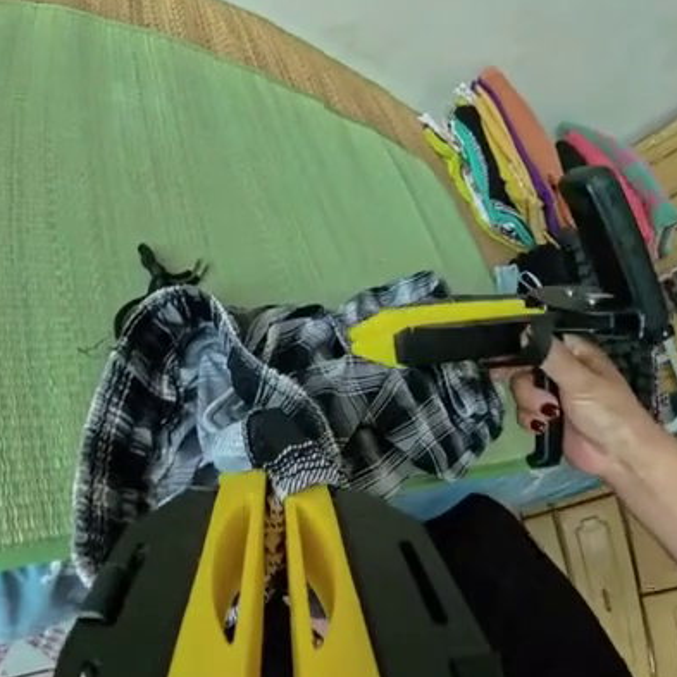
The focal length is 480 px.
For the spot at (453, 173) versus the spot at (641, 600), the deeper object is the spot at (641, 600).
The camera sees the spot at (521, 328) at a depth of 26.1 centimetres.
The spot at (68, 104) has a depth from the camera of 37.8 centimetres.
